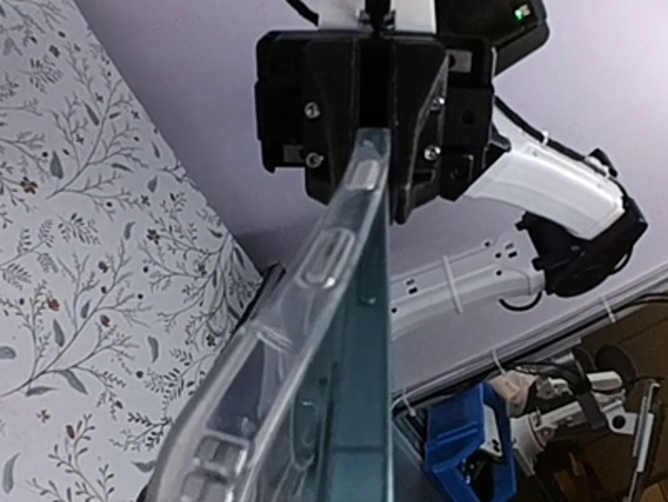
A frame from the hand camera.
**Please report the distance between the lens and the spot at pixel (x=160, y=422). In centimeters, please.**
48 cm

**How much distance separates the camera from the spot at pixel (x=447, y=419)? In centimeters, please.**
94 cm

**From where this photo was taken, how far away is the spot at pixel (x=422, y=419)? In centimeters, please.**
98 cm

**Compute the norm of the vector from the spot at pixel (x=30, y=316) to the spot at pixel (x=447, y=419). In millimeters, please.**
728 mm

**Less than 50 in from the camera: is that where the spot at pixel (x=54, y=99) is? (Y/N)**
Y

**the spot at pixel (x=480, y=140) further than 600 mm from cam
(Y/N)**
N

